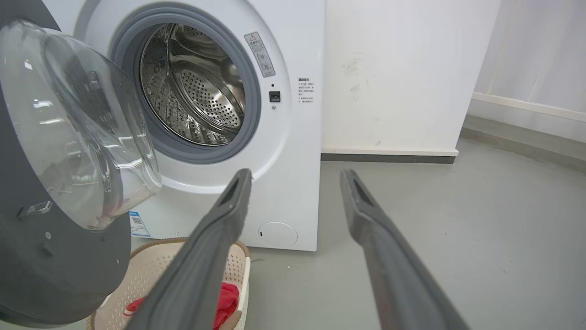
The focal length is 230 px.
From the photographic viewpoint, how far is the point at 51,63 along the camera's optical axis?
8.63 inches

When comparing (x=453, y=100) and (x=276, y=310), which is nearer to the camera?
(x=276, y=310)

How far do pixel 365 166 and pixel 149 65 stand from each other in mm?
980

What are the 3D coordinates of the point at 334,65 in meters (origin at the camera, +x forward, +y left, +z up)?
(0.953, -0.189, 0.415)

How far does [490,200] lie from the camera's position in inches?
34.19

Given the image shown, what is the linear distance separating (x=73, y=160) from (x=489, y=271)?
93.9cm

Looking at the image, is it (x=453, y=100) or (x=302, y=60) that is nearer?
(x=302, y=60)

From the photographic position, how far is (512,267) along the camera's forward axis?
2.044 ft

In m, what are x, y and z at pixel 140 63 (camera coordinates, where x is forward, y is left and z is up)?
(0.534, 0.359, 0.239)

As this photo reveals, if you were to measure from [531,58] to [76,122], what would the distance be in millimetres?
1900

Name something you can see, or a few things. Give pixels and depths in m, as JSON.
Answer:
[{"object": "steel drum", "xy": [197, 91], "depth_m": 0.867}]

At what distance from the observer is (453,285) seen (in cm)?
59.4

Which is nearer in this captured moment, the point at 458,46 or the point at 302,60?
the point at 302,60

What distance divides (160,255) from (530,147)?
174.2 cm

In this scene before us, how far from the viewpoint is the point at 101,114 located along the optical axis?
264mm

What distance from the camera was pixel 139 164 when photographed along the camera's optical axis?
0.978ft

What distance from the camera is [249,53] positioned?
0.428 meters

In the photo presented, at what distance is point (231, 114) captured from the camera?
2.944 feet
